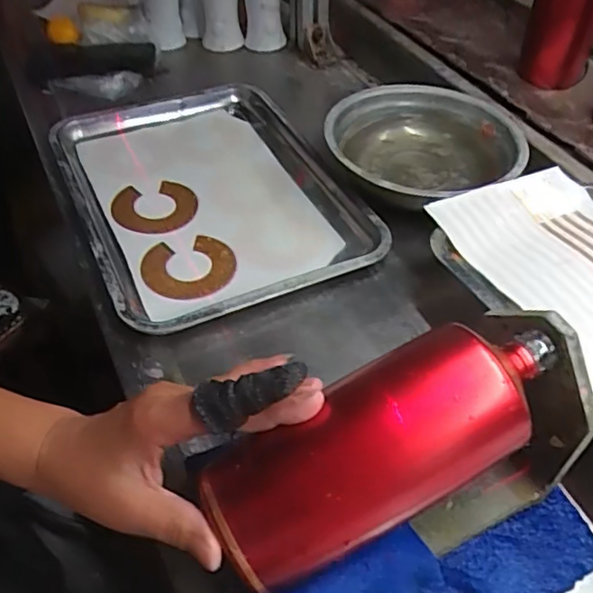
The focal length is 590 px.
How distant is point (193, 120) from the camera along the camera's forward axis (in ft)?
2.448

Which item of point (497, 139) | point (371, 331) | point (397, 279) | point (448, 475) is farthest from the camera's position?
point (497, 139)

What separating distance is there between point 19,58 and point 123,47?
14.7 cm

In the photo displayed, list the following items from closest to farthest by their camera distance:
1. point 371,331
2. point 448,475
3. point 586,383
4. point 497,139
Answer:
point 448,475, point 586,383, point 371,331, point 497,139

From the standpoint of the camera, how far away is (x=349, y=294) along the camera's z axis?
52.6 cm

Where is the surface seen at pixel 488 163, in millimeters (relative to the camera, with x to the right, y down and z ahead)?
(207, -144, 641)

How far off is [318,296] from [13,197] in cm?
116.2

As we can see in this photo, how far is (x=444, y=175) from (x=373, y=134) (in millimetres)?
99

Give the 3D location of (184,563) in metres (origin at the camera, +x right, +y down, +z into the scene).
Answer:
(-0.064, 0.152, 0.338)

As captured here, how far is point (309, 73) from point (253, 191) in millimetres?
275

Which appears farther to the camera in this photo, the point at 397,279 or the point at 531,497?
the point at 397,279

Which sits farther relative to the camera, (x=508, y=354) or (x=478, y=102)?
(x=478, y=102)

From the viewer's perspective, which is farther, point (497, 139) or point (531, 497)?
point (497, 139)

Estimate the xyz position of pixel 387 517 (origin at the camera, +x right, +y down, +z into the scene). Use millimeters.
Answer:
(47, 113, 305)

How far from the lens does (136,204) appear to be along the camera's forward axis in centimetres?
62.1

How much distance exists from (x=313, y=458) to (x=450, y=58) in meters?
0.636

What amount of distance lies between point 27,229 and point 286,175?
39.08 inches

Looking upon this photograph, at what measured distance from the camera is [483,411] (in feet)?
0.990

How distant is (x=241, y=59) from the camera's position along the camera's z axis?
3.014 ft

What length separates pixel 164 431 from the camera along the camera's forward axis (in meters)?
0.307

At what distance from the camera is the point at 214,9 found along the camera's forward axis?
90.8 centimetres

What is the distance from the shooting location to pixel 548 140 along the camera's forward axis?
63.7cm

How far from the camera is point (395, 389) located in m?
0.306
